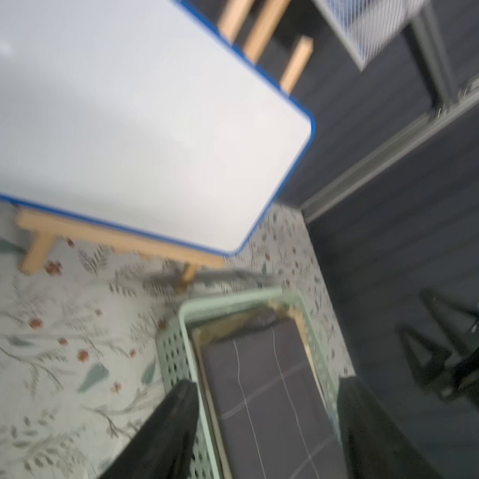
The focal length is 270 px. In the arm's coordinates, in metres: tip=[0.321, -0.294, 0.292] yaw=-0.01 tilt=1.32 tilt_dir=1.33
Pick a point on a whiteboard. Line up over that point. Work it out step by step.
Whiteboard: pixel (120, 123)
Spot straight below the gripper: (62, 465)
Error right in the picture ≈ -0.095 m, after correcting for the viewing angle (in raw pixels, the point is right of the landing spot)
Error up in the picture ≈ 0.213 m
Picture right, in the arm's axes = (cos(yaw), sin(yaw)) = (cos(-0.01), sin(-0.01)) = (1.000, -0.010)
Picture up, in the arm's axes = (-sin(yaw), cos(yaw)) = (0.010, 1.000)
Move = error right × picture right + error up × picture up = -0.095 × (1.000, -0.010) + 0.213 × (0.010, 1.000) = (-0.093, 0.214) m
Goal = tip + move = (0.321, -0.294) + (-0.093, 0.214) = (0.228, -0.080) m
Distance to move = √((-0.093)² + 0.214²) = 0.233 m
Lined up to begin with (within 0.02 m)? 0.233 ≥ 0.02, so no
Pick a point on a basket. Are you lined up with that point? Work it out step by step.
Basket: pixel (197, 310)
Spot straight below the gripper: (62, 465)
Error right in the picture ≈ 0.069 m
Error up in the picture ≈ 0.142 m
Picture right, in the arm's axes = (cos(yaw), sin(yaw)) = (cos(-0.01), sin(-0.01)) = (1.000, -0.010)
Picture up, in the arm's axes = (-sin(yaw), cos(yaw)) = (0.010, 1.000)
Move = error right × picture right + error up × picture up = 0.069 × (1.000, -0.010) + 0.142 × (0.010, 1.000) = (0.070, 0.141) m
Goal = tip + move = (0.321, -0.294) + (0.070, 0.141) = (0.391, -0.153) m
Distance to move = √(0.070² + 0.141²) = 0.157 m
Lined up (within 0.02 m)? 0.157 ≥ 0.02, so no
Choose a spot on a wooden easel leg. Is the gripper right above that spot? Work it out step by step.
Wooden easel leg: pixel (43, 242)
Spot straight below the gripper: (62, 465)
Error right in the picture ≈ -0.106 m
Error up in the picture ≈ 0.162 m
Picture right, in the arm's axes = (cos(yaw), sin(yaw)) = (cos(-0.01), sin(-0.01)) = (1.000, -0.010)
Picture up, in the arm's axes = (-sin(yaw), cos(yaw)) = (0.010, 1.000)
Move = error right × picture right + error up × picture up = -0.106 × (1.000, -0.010) + 0.162 × (0.010, 1.000) = (-0.104, 0.163) m
Goal = tip + move = (0.321, -0.294) + (-0.104, 0.163) = (0.217, -0.131) m
Distance to move = √((-0.104)² + 0.163²) = 0.193 m
Lined up (within 0.02 m)? 0.193 ≥ 0.02, so no
